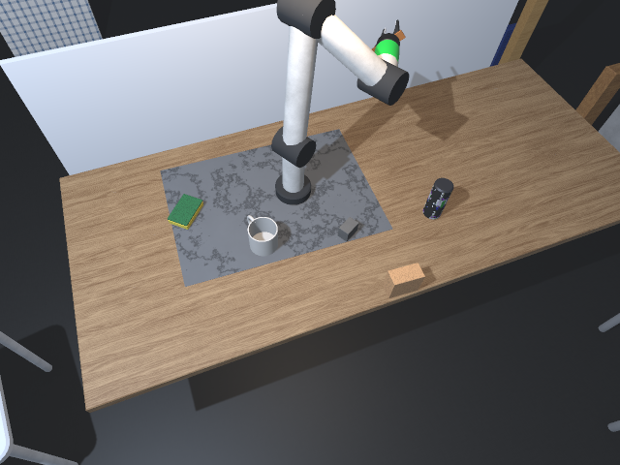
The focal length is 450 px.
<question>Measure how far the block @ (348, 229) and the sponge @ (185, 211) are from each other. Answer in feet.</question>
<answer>around 1.6 ft</answer>
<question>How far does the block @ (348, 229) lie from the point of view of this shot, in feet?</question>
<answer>around 4.1 ft</answer>
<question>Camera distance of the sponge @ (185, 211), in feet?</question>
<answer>around 4.2 ft</answer>
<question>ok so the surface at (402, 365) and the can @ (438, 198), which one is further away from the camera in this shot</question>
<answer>the surface at (402, 365)</answer>
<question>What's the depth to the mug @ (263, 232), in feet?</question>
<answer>around 4.2 ft</answer>
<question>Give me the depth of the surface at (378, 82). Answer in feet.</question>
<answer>around 3.4 ft</answer>
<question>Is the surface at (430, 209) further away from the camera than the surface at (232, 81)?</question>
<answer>no</answer>
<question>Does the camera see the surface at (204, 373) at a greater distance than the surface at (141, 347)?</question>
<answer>yes</answer>
